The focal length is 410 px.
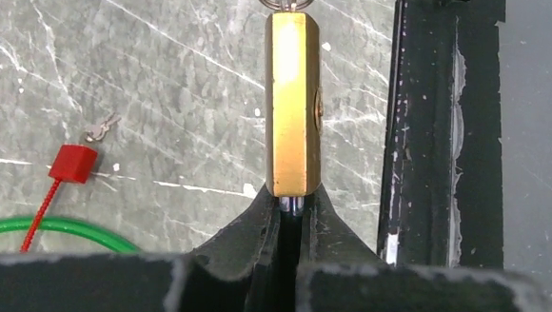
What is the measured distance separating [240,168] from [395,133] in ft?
0.54

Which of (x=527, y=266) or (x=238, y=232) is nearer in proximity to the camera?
(x=238, y=232)

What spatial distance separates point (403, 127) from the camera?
420 millimetres

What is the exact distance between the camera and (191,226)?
39.2 centimetres

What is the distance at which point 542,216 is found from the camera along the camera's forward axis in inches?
15.75

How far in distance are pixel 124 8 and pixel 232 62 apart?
0.13 meters

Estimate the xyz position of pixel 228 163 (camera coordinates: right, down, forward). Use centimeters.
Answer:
(-4.4, 0.7, 40.7)

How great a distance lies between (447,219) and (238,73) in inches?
10.20

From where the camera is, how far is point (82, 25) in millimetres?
437

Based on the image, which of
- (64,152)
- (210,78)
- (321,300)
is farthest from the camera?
(210,78)

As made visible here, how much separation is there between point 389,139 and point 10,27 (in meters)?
0.40

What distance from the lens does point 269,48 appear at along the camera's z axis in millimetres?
99

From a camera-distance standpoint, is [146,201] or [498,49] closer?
[146,201]

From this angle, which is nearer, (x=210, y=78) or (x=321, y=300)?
(x=321, y=300)

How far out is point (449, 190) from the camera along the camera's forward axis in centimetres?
40.3

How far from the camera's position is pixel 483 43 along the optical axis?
17.53 inches

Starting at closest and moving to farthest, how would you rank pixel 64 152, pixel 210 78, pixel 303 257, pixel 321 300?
pixel 321 300, pixel 303 257, pixel 64 152, pixel 210 78

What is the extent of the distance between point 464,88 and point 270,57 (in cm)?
39.6

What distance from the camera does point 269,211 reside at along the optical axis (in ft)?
0.35

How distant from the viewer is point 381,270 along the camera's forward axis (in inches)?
1.33

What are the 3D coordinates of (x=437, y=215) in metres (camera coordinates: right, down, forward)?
(0.161, 0.059, 0.398)

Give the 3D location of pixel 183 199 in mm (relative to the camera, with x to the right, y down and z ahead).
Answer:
(-86, 40, 398)

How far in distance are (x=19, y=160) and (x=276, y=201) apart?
37.2cm
